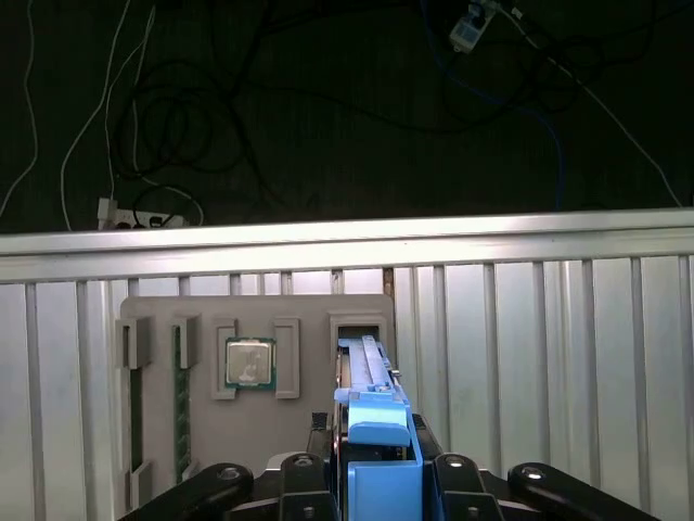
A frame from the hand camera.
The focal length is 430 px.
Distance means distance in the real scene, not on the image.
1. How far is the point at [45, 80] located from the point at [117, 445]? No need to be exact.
124 centimeters
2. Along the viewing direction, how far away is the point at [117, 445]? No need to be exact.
33 centimeters
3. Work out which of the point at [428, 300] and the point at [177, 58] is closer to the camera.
the point at [428, 300]
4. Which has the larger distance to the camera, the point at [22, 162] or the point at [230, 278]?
the point at [22, 162]
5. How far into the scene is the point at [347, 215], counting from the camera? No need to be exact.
117 centimeters
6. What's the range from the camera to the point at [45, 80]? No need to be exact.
117 centimeters
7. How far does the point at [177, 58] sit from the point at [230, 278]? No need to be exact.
108 centimeters
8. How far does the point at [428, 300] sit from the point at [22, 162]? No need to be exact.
130 centimeters
